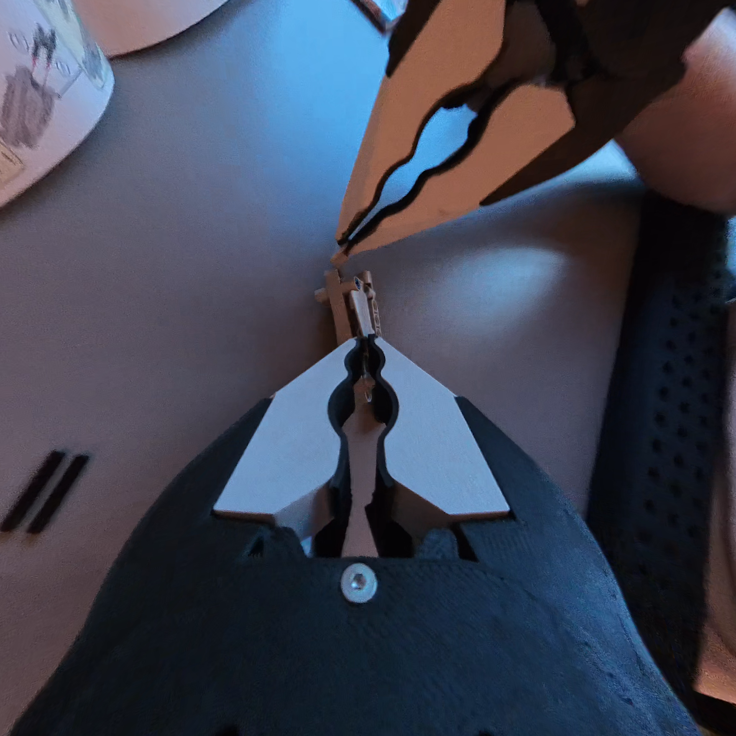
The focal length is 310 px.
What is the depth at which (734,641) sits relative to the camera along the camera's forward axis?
231 millimetres

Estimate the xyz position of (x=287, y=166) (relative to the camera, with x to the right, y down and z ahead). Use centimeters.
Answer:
(-4.8, -12.0, 18.5)

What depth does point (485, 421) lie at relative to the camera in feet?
0.29

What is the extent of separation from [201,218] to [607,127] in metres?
0.18

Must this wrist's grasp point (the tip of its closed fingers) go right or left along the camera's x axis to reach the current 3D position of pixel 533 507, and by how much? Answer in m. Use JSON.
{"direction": "right", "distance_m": 0.035}

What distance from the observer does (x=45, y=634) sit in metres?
0.12

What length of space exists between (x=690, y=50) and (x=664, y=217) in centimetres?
13.0

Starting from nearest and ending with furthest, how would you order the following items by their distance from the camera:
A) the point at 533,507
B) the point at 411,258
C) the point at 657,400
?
the point at 533,507, the point at 411,258, the point at 657,400

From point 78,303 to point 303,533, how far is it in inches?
5.94

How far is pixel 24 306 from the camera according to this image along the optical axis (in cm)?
13.3

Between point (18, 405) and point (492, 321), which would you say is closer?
point (18, 405)

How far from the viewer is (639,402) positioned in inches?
9.06

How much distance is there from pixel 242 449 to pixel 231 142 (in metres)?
0.18

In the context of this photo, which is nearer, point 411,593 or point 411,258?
point 411,593

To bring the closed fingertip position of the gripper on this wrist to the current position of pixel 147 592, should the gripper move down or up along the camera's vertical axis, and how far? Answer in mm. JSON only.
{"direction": "down", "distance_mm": 53}

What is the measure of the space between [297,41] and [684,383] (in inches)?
14.78

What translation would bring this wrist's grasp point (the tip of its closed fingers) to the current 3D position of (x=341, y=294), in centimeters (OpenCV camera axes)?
(-1.3, -2.3, 0.3)

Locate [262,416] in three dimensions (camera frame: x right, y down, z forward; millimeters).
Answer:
(-31, 14, 89)

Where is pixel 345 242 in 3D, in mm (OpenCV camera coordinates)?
(-11, -63, 155)

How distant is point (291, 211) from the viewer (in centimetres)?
18.1

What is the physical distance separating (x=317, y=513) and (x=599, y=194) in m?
0.37

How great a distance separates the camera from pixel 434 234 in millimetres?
215

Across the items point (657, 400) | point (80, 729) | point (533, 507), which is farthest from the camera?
point (657, 400)

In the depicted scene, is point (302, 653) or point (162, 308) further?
point (162, 308)

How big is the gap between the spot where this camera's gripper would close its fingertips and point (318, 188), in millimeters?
107

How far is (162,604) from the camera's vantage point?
2.02 inches

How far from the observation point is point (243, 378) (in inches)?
6.23
